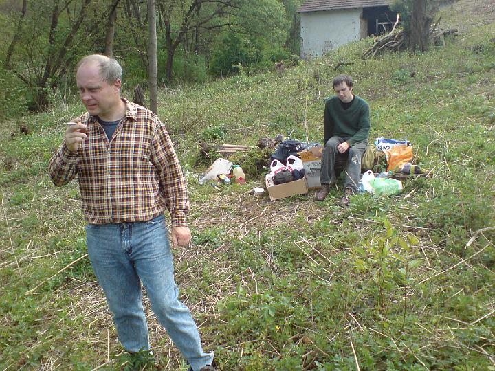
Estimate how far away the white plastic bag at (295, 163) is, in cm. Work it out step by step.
Endpoints: (286, 163), (302, 163)
Physical size ≈ 22.7 cm
Size in pixels = 302 - 286 = 16 px
Focal length ≈ 450 px
Depth = focal length * physical size / size in pixels = 450 * 22.7 / 16 = 638.4 cm
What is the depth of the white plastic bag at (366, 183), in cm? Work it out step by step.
Endpoints: (370, 170), (367, 192)
Physical size ≈ 26.5 cm
Size in pixels = sqrt((370 - 367)^2 + (192 - 170)^2) = 22 px
Depth = focal length * physical size / size in pixels = 450 * 26.5 / 22 = 542.0 cm
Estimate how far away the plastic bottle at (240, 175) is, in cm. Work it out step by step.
Endpoints: (235, 165), (242, 183)
Physical size ≈ 30.0 cm
Size in pixels = sqrt((242 - 235)^2 + (183 - 165)^2) = 19 px
Depth = focal length * physical size / size in pixels = 450 * 30.0 / 19 = 710.5 cm
